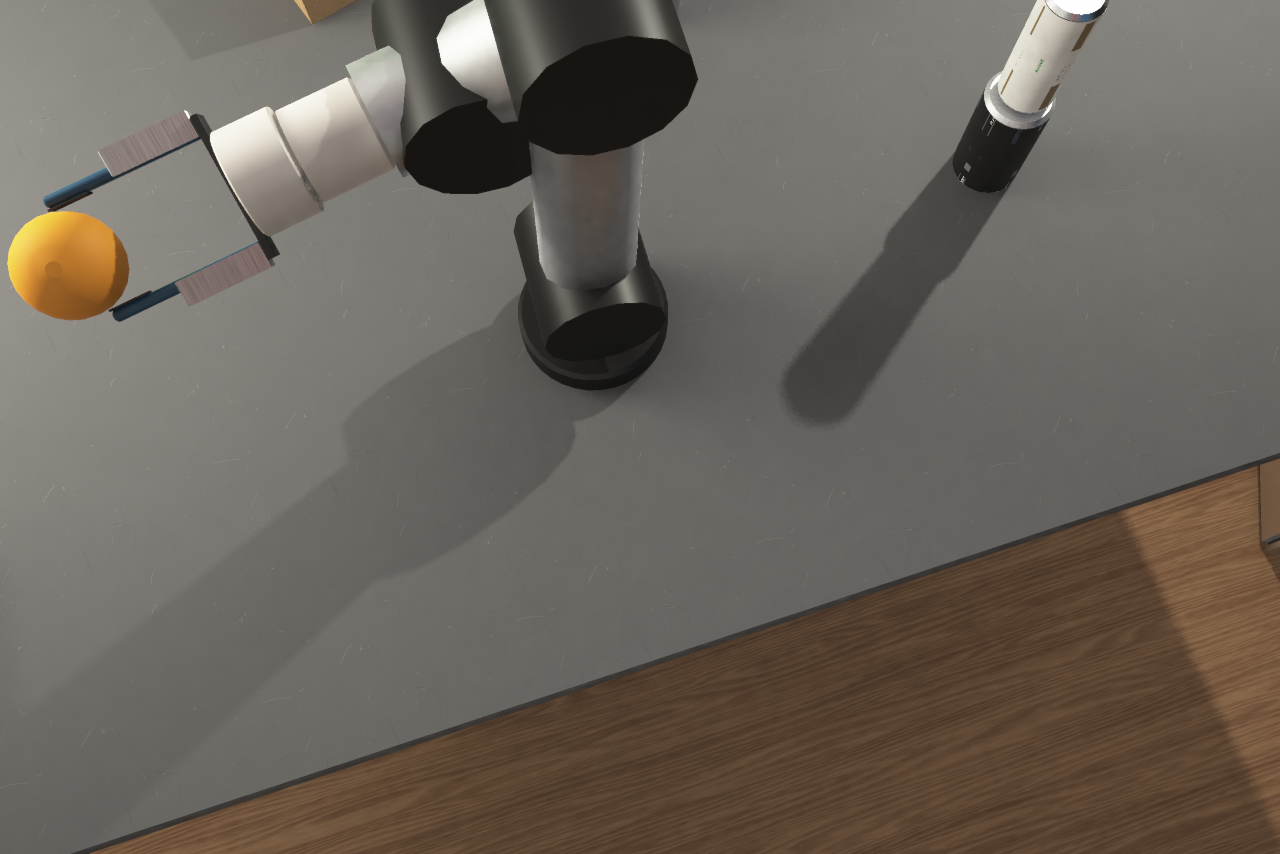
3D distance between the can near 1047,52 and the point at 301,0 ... 753mm
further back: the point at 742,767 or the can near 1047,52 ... the point at 742,767
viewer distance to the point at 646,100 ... 662mm
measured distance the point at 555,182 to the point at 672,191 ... 378mm
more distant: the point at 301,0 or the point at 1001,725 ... the point at 1001,725
